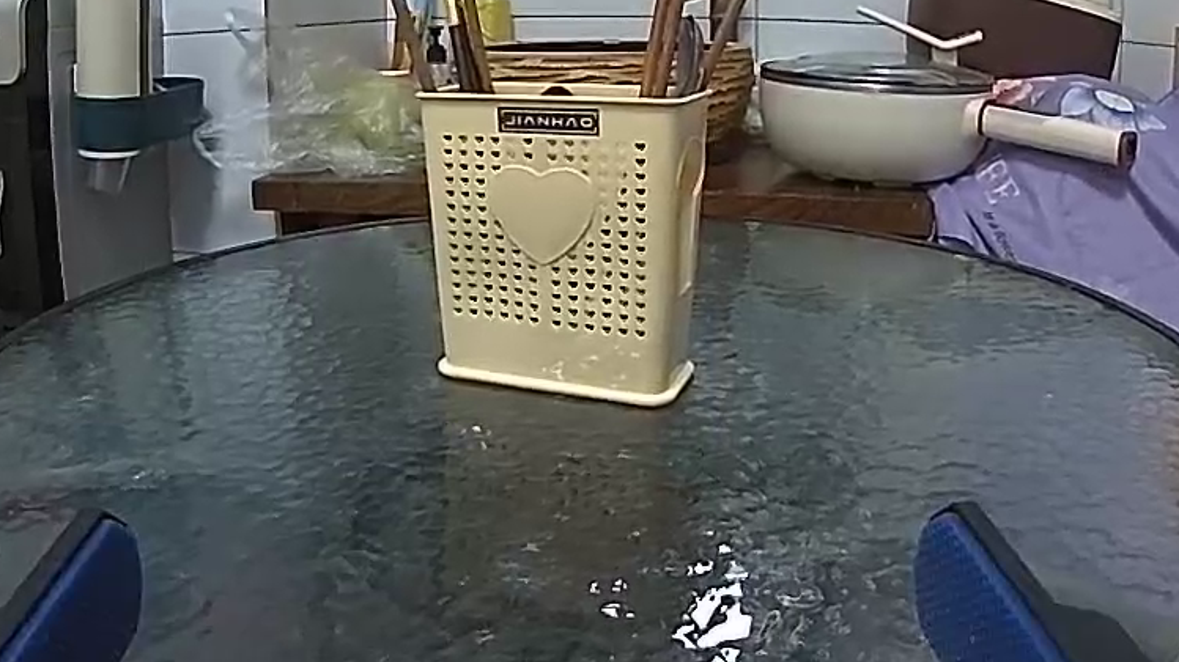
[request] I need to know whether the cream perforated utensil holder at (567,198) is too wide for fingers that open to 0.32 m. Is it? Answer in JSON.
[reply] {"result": false}
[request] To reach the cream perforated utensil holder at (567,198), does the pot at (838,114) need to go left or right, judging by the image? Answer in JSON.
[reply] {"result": "left"}
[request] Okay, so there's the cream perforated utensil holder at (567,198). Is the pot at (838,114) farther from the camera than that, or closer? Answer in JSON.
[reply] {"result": "farther"}
